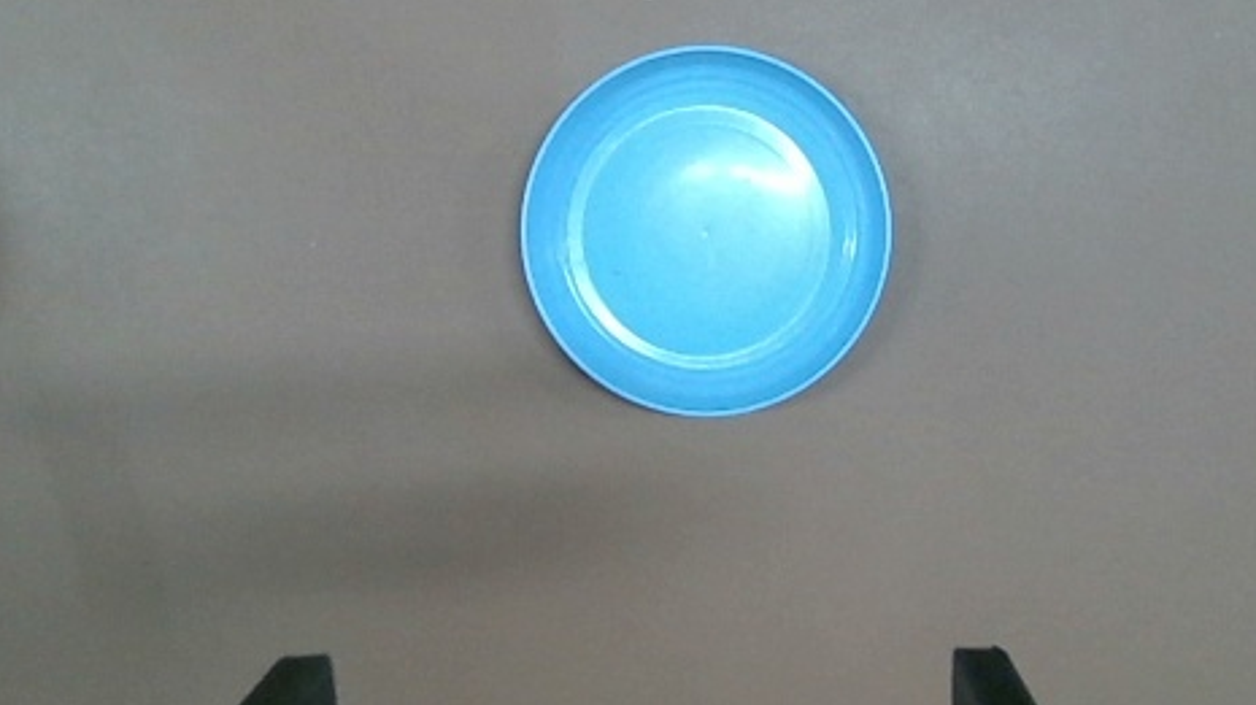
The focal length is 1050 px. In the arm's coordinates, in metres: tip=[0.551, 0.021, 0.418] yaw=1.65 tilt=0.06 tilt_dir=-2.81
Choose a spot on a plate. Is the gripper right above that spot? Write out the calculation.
Plate: pixel (703, 203)
Going straight down, the gripper lands at: (699, 352)
Error right in the picture: about 0.003 m
Error up in the picture: about 0.081 m
Picture right, in the arm's axes = (cos(yaw), sin(yaw)) = (cos(1.65), sin(1.65)) = (-0.079, 0.997)
Picture up, in the arm's axes = (-sin(yaw), cos(yaw)) = (-0.997, -0.079)
Move = error right * picture right + error up * picture up = 0.003 * (-0.079, 0.997) + 0.081 * (-0.997, -0.079) = (-0.081, -0.003) m
New position = tip + move = (0.551, 0.021) + (-0.081, -0.003) = (0.470, 0.018) m
Distance to move = sqrt((-0.081)^2 + (-0.003)^2) = 0.081 m
Lined up (within 0.02 m)? 0.081 >= 0.02, so no
